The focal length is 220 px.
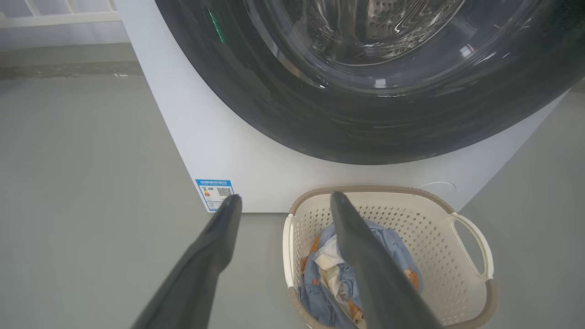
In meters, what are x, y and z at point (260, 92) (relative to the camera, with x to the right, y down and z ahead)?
(-0.035, -0.077, 0.261)

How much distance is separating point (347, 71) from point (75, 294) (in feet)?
1.91

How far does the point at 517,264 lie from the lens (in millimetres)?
420

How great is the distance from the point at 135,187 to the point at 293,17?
536mm

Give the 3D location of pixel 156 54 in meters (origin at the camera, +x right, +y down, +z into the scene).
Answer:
(-0.155, -0.121, 0.254)

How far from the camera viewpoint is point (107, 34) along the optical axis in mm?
961

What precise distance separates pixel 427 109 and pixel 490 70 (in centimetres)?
7.7

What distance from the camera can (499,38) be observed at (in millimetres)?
237

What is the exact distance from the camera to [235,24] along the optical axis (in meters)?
0.22

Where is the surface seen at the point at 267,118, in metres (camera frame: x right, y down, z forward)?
(-0.030, -0.051, 0.281)

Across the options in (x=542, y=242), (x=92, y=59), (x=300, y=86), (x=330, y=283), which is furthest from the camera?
(x=92, y=59)

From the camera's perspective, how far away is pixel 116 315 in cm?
36.0

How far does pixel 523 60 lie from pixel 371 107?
0.16 meters

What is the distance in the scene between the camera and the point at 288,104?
10.67 inches

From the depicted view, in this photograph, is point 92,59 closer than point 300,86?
No

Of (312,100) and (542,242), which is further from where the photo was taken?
(542,242)

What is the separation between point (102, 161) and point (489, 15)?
0.85 meters

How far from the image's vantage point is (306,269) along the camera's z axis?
1.293 feet

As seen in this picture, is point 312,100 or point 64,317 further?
point 64,317

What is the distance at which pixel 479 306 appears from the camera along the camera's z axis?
0.904 ft

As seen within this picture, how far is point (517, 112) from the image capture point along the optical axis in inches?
9.99

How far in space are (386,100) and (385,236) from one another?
0.21m

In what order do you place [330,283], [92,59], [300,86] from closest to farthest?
[300,86] → [330,283] → [92,59]
